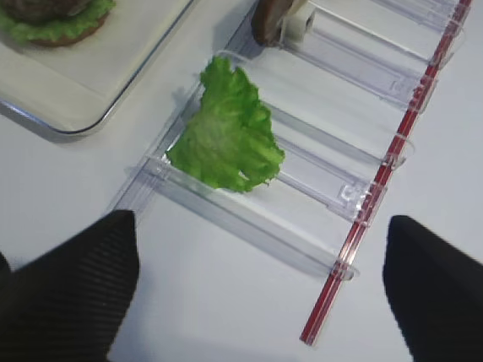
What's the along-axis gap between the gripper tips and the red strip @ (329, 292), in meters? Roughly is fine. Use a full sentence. Measured along the approach axis, the fingertips are short of the red strip @ (329, 292) by 0.15 m.
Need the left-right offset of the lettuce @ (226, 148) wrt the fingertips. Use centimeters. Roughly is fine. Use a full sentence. To line the gripper up with the lettuce @ (226, 148), it needs to move 3 cm left.
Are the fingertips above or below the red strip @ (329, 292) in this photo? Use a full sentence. The fingertips appear above the red strip @ (329, 292) in the photo.
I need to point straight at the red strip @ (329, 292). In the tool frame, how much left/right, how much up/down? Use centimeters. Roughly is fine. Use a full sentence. The alignment correction needed for the red strip @ (329, 292) in the gripper's frame is 5 cm right and 15 cm down.
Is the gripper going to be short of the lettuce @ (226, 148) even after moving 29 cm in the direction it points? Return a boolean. False
